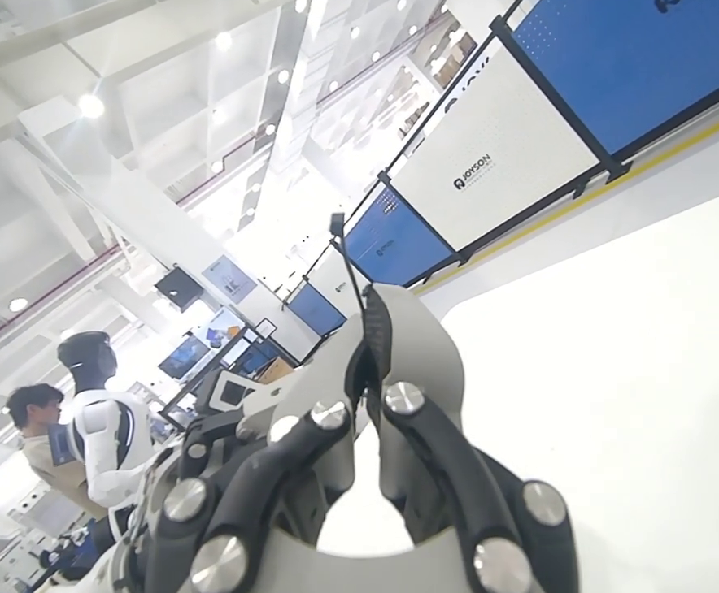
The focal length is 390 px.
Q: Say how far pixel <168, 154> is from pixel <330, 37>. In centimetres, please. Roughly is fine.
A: 356 centimetres
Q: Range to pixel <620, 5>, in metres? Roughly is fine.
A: 1.71 metres
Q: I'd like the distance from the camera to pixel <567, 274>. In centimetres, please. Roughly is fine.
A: 48 centimetres
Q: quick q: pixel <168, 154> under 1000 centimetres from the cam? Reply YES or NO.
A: YES
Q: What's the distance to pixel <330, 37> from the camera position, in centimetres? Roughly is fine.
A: 691 centimetres
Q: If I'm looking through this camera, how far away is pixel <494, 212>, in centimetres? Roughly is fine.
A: 283 centimetres
